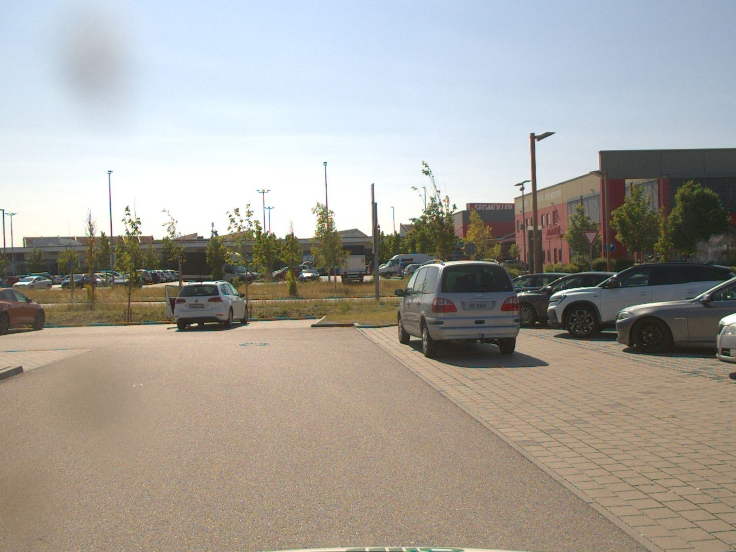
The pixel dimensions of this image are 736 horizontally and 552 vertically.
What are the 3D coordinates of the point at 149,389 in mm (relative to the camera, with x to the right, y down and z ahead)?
(-2895, 1436, 9843)

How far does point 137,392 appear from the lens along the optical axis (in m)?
9.65

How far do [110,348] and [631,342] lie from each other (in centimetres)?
1083

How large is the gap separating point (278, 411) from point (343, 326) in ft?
47.1

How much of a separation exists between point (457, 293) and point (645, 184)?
225 feet

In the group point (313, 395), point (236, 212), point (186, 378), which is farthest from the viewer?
point (236, 212)

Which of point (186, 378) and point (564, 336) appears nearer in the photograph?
point (186, 378)

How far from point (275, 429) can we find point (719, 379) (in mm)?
6510

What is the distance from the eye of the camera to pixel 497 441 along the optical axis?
6901 millimetres

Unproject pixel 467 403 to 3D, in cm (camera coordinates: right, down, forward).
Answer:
(121, 148, 907)

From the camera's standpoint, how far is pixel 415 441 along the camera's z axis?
6.78 meters

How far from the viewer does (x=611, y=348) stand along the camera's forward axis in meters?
14.6

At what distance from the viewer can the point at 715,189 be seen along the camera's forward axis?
240 ft

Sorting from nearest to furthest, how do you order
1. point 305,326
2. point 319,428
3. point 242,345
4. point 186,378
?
point 319,428
point 186,378
point 242,345
point 305,326

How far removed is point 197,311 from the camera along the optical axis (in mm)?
23102

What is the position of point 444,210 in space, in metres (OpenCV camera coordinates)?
(3.40, -2.77, 33.21)

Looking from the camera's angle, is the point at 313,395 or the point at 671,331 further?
the point at 671,331

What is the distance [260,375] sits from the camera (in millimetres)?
11383

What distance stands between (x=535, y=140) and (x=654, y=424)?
19874 millimetres

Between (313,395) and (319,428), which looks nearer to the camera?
(319,428)

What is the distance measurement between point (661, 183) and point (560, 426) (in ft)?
234

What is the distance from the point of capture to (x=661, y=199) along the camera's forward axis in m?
72.8

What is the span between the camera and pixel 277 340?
17.9 meters
